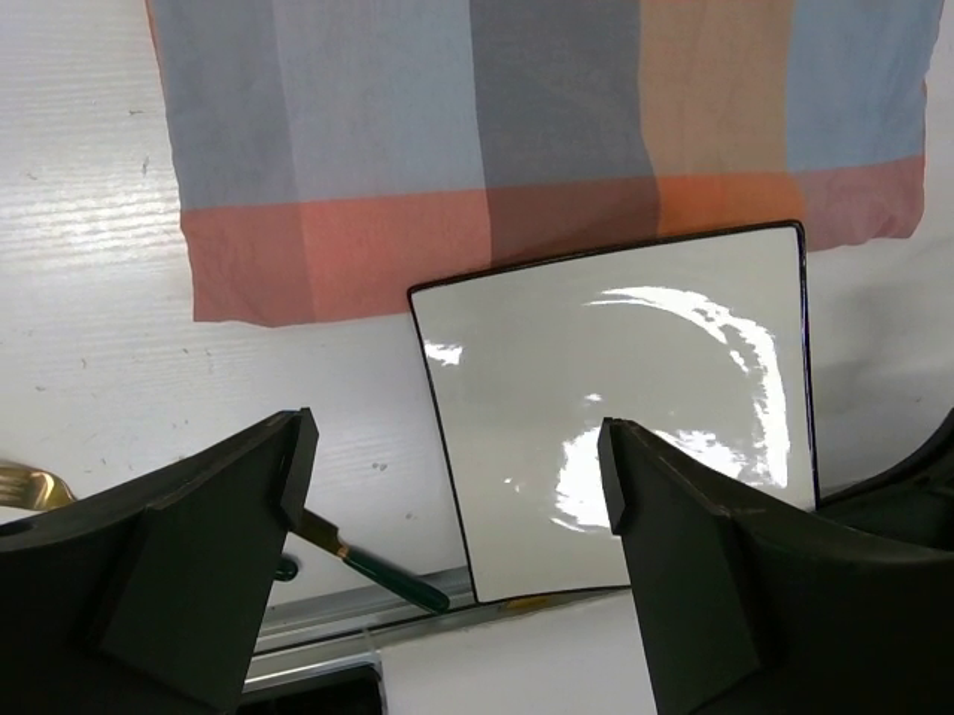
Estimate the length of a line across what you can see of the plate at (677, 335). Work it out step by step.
Real size ~ 21.9 cm
Opposite edges: (444, 448), (807, 382)
Apparent size = sqrt((807 - 444)**2 + (448 - 382)**2) = 369 px
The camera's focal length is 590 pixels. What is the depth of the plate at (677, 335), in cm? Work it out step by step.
Depth = focal length * real size / apparent size = 590 * 21.9 / 369 = 35.0 cm
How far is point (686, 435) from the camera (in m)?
0.36
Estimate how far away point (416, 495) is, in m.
0.38
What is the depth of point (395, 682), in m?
0.40
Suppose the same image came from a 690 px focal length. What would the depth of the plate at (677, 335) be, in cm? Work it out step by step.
Depth = focal length * real size / apparent size = 690 * 21.9 / 369 = 41.0 cm
